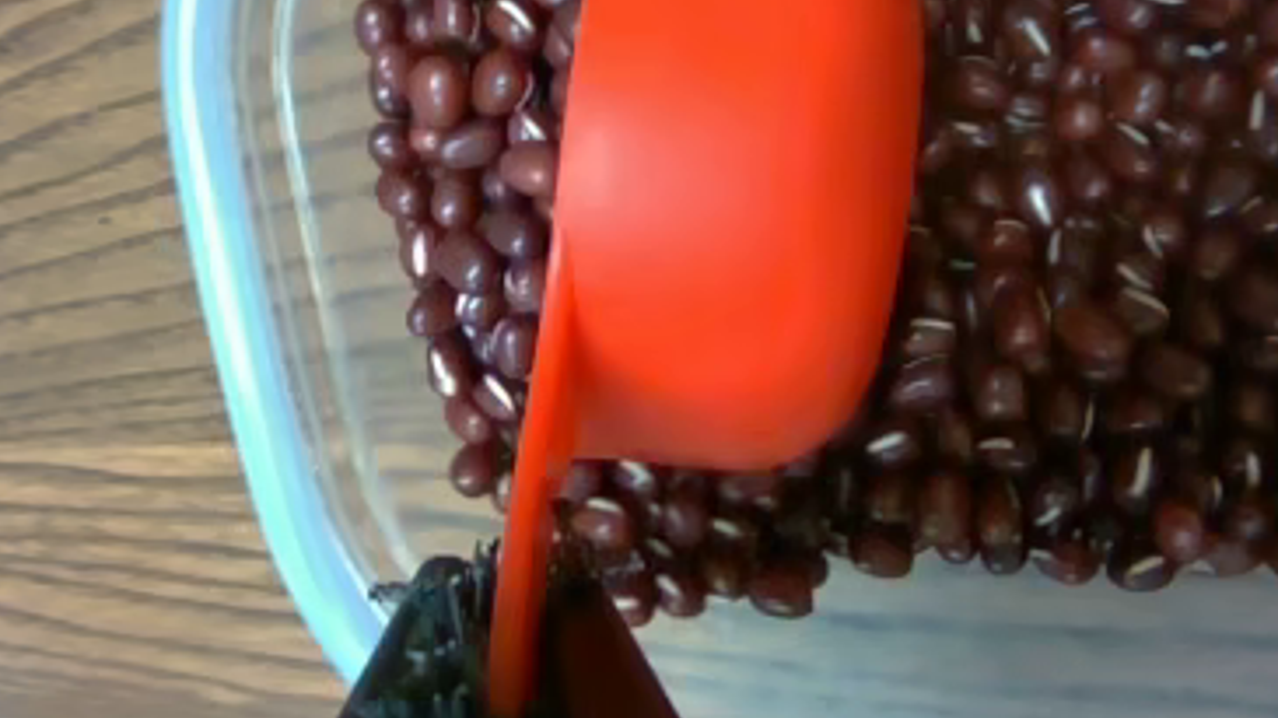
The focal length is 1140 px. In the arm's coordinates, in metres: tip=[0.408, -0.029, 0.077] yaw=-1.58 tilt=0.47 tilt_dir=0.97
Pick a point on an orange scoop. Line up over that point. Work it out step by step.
Orange scoop: at (744, 89)
Going straight down, the gripper lands at: (671, 456)
Gap right in the picture ~ 0.013 m
Gap up in the picture ~ 0.044 m
Picture right, in the arm's axes = (cos(yaw), sin(yaw)) = (cos(-1.58), sin(-1.58)) = (-0.009, -1.000)
Picture up, in the arm's axes = (-sin(yaw), cos(yaw)) = (1.000, -0.009)
Move = gap right * picture right + gap up * picture up = 0.013 * (-0.009, -1.000) + 0.044 * (1.000, -0.009) = (0.044, -0.013) m
New position = tip + move = (0.408, -0.029) + (0.044, -0.013) = (0.452, -0.042) m
Length of the move = sqrt(0.044**2 + (-0.013)**2) = 0.046 m
Lined up before moving (within 0.02 m)? 0.046 >= 0.02, so no
